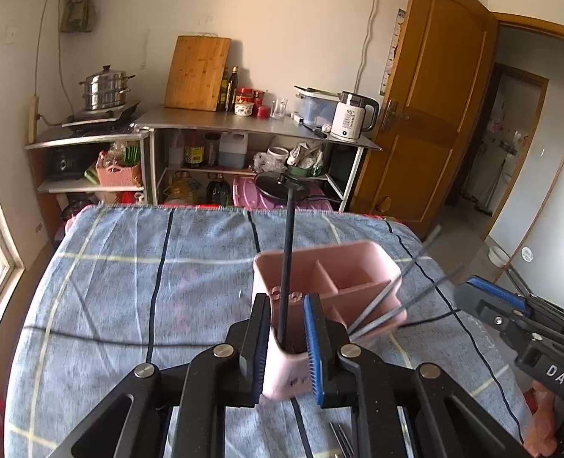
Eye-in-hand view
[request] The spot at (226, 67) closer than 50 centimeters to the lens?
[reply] No.
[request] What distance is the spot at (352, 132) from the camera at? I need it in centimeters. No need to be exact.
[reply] It's roughly 117 centimeters from the lens.
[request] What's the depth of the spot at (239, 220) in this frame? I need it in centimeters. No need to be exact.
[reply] It's about 51 centimeters away.
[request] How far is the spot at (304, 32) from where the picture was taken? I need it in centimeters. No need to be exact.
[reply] Around 121 centimeters.
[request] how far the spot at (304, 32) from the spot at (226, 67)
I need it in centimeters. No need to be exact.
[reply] 50 centimeters
